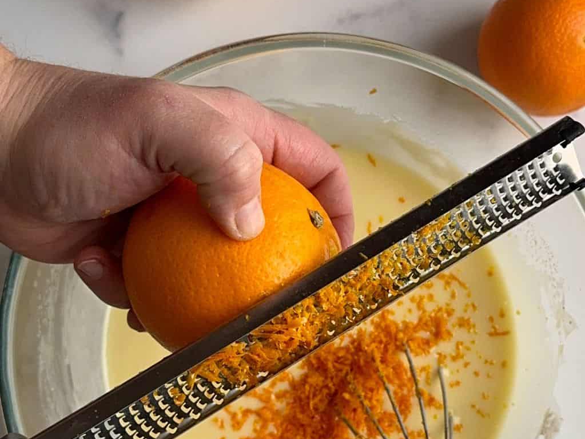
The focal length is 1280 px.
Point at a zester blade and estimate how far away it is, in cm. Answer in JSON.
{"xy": [309, 301], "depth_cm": 44.9}
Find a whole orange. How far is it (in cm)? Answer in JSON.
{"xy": [215, 262], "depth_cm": 44.9}
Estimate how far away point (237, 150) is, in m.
0.450
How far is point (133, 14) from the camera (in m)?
0.583
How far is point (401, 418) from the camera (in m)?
0.574
